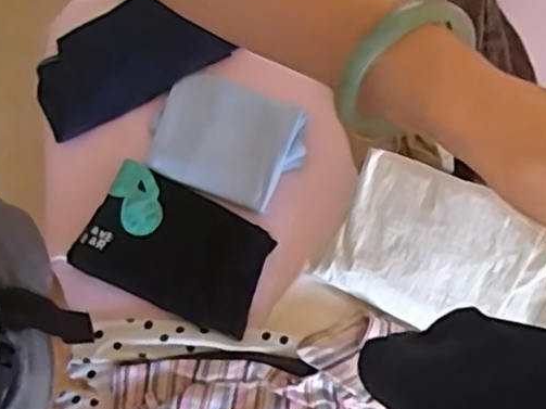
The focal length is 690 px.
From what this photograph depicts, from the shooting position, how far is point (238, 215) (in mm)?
955

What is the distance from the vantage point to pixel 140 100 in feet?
3.302

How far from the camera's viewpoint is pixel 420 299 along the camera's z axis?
0.921 m

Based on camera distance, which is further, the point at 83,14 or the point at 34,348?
the point at 83,14

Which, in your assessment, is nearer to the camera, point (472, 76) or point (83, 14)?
point (472, 76)

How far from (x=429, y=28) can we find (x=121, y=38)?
827mm

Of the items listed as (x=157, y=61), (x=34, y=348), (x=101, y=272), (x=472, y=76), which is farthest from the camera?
(x=157, y=61)

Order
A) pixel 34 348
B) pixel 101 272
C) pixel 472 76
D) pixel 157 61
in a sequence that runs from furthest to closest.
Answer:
pixel 157 61 → pixel 101 272 → pixel 34 348 → pixel 472 76

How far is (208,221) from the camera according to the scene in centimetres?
95.0

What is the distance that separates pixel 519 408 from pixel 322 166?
0.573m

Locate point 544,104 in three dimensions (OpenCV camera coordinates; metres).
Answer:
(0.100, -0.037, 0.266)

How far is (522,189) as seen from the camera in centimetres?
26.5

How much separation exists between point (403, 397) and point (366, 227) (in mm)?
259

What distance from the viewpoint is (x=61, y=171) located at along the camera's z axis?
984mm

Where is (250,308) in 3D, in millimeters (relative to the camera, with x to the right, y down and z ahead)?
(-31, 139, 922)

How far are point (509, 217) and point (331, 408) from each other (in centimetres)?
33.8

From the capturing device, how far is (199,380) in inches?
34.70

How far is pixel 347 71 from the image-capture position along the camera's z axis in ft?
0.962

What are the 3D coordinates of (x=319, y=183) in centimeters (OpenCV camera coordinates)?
(6.4, -2.9, 96.8)

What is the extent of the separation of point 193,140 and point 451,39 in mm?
721

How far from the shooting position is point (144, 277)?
3.006 ft

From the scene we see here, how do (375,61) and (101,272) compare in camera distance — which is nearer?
(375,61)

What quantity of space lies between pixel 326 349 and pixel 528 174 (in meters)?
0.665
